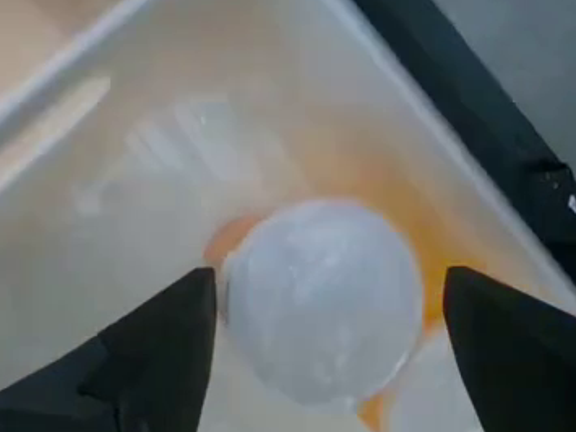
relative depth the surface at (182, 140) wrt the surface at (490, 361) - 3 in
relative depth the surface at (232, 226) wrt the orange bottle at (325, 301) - 3 in
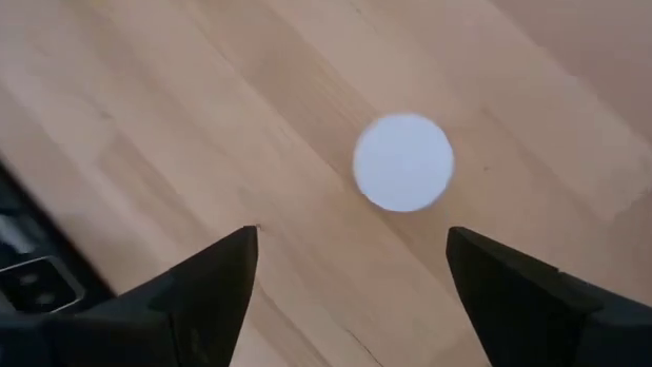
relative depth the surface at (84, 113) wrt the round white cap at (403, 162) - 4 in
